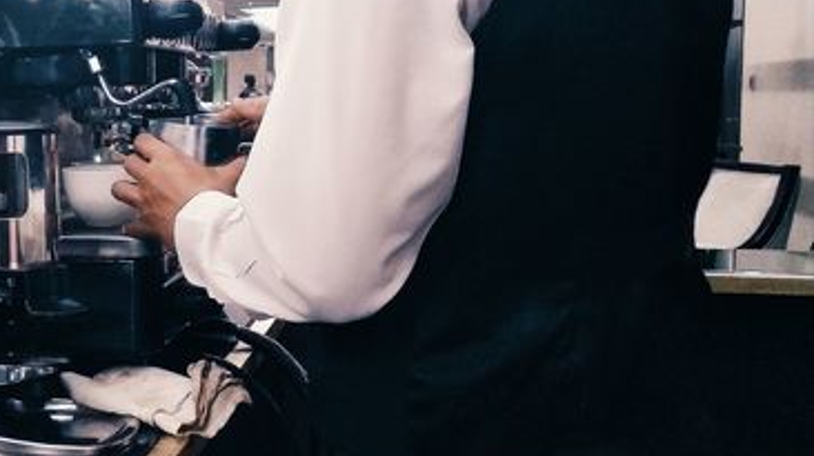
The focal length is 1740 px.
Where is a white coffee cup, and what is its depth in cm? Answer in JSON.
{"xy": [96, 194], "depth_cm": 214.6}
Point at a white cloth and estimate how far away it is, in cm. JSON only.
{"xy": [163, 397], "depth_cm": 200.2}
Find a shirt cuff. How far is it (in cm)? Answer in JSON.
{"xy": [201, 232], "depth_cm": 186.3}
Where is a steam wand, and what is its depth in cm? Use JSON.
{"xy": [147, 94], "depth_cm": 215.7}
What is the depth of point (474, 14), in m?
1.66
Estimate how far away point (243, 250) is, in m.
1.79
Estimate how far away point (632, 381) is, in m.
1.77
